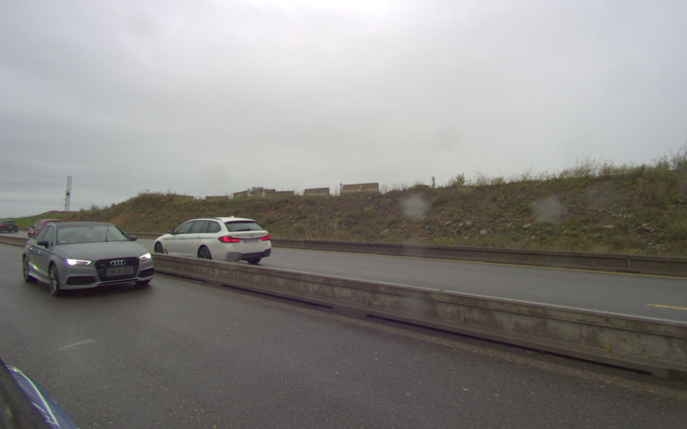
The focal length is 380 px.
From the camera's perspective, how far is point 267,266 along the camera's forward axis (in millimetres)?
9320

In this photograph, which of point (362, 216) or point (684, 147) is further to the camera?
point (362, 216)

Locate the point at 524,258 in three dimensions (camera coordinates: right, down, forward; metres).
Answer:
(5.41, 1.28, 11.37)

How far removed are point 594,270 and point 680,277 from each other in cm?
173

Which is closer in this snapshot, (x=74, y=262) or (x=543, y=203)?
(x=74, y=262)

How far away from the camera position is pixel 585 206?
702 inches

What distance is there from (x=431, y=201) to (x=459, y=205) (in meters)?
2.28

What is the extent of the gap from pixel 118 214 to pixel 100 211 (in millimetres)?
16359

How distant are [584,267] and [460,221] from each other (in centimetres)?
1081

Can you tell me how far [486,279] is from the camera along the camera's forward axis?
889cm

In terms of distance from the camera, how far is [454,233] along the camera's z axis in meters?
18.6

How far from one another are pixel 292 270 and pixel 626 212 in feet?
50.4

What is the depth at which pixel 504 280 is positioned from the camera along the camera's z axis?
8.64 m

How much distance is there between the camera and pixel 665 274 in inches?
360

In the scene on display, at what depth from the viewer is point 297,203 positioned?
102 ft

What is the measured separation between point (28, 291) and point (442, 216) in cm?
1906

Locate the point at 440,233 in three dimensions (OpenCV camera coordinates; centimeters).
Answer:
(537, 99, 2100)

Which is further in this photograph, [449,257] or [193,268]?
[449,257]

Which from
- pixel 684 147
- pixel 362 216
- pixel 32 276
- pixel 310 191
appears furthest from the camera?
pixel 310 191

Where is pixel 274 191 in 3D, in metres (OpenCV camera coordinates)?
(-7.64, -2.51, 42.01)

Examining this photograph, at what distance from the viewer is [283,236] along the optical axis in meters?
9.55

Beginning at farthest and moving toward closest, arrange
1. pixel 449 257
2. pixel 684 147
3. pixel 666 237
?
pixel 684 147, pixel 666 237, pixel 449 257

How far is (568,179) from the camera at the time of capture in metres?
20.1
